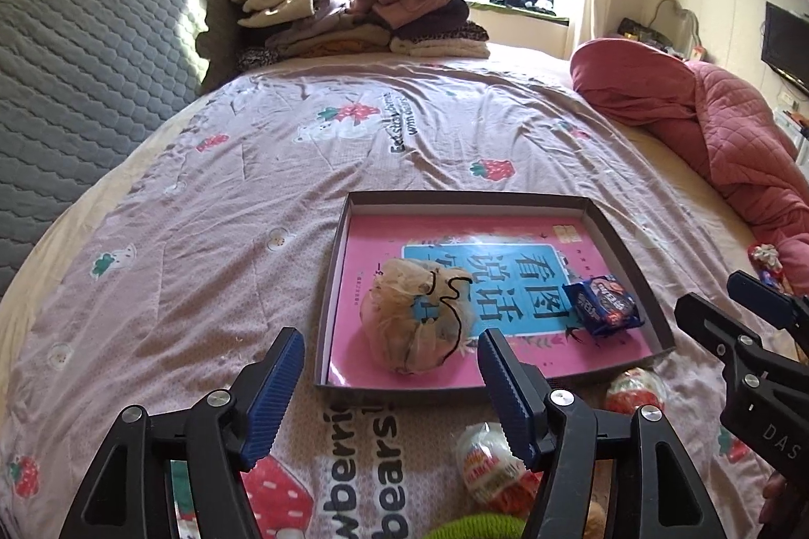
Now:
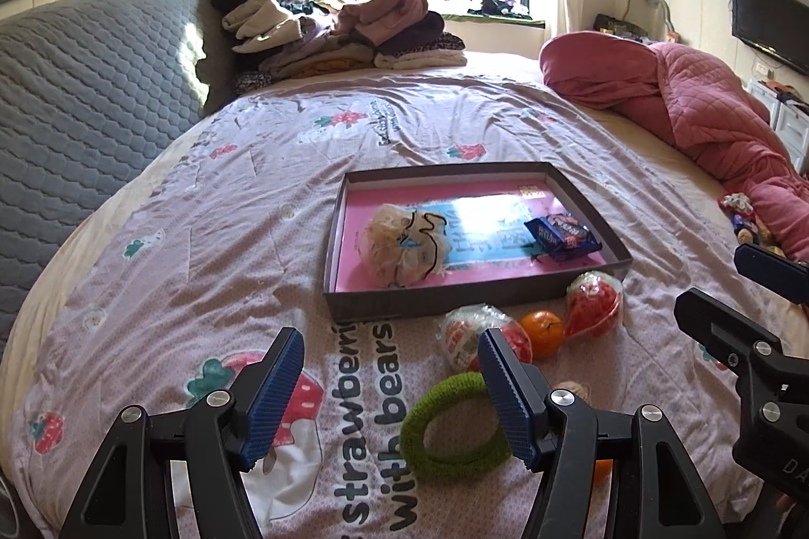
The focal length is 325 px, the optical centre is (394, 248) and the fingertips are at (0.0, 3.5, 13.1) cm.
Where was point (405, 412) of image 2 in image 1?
[407, 531]
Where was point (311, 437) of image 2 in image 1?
out of view
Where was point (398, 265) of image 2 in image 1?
[410, 348]
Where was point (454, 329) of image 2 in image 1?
[477, 460]
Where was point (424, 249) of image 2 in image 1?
[444, 324]
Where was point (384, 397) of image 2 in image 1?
[383, 513]
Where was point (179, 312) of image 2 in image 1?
[146, 366]
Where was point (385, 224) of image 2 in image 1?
[396, 287]
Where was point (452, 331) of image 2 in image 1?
[473, 462]
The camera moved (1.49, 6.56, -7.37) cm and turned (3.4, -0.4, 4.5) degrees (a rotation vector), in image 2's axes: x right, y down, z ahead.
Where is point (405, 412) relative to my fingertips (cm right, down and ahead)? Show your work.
Match in image 1: (407, 531)
Lens distortion: too large to triangulate
Estimated depth ~ 20.6 cm
Right of the camera ~ 0.8 cm
Down from the camera ~ 11.4 cm
Offset = (right, down, depth) - fingertips = (0.8, 11.4, 20.6) - (0.0, 3.5, 13.1) = (0.8, 7.9, 7.5) cm
Between the fingers? no
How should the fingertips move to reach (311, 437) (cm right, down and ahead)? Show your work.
Match in image 1: out of view, so can't triangulate
Estimated depth ~ 19.1 cm
Right of the camera ~ -5.7 cm
Down from the camera ~ 13.0 cm
Offset = (right, down, depth) - fingertips = (-5.7, 13.0, 19.1) - (0.0, 3.5, 13.1) = (-5.7, 9.5, 6.0) cm
Between the fingers? no
